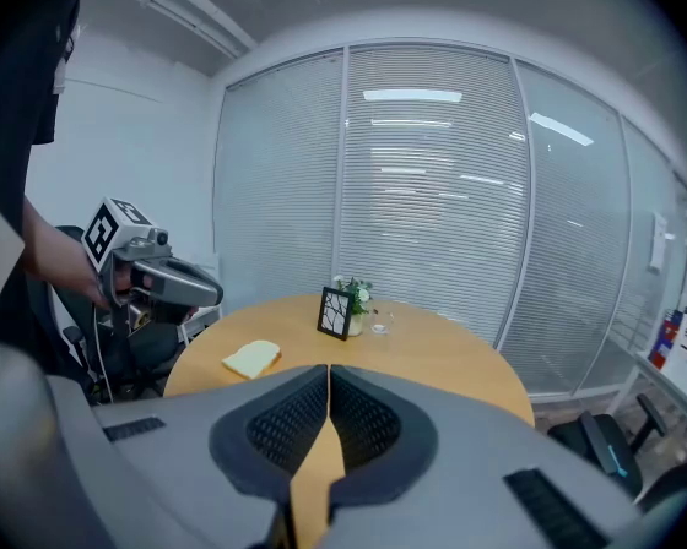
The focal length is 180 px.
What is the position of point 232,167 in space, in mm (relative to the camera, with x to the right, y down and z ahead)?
(-857, -846, 1189)

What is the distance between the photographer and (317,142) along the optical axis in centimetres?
100.5

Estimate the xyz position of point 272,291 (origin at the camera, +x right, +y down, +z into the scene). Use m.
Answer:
(-0.512, 0.120, 1.284)

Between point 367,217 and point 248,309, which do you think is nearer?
point 248,309

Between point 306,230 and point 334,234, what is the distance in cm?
19.3

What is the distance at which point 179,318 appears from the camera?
194 mm

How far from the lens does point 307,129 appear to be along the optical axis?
1.00m

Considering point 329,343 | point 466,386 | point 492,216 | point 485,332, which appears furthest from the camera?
point 485,332

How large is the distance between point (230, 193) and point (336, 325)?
4.423 ft

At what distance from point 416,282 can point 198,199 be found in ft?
5.63

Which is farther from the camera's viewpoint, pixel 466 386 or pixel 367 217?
pixel 367 217

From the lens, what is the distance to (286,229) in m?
1.17

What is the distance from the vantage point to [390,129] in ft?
2.90

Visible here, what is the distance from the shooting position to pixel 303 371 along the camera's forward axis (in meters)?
0.09

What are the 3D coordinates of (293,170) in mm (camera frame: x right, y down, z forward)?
(-314, -671, 1078)

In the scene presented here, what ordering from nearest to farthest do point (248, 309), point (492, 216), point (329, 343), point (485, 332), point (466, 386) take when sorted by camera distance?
point (466, 386) → point (329, 343) → point (248, 309) → point (492, 216) → point (485, 332)

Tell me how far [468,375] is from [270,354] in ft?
1.76

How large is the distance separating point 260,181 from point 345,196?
24.98 inches

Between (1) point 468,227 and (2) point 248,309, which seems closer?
(2) point 248,309

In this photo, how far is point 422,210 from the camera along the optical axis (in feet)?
3.08

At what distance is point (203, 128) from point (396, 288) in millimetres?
1956

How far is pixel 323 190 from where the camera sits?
1.06 m

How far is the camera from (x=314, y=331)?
0.61m
